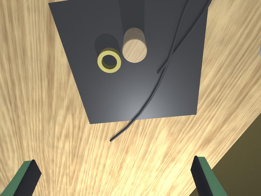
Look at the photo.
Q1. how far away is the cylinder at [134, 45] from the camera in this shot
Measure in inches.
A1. Its depth is about 11.0in.

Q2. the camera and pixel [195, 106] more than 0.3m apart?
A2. yes

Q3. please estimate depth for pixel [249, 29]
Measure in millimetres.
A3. I'd estimate 339mm.

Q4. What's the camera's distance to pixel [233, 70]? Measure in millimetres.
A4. Maybe 388mm.

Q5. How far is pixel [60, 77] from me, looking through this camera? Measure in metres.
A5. About 0.401m.

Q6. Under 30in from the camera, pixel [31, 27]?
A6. yes

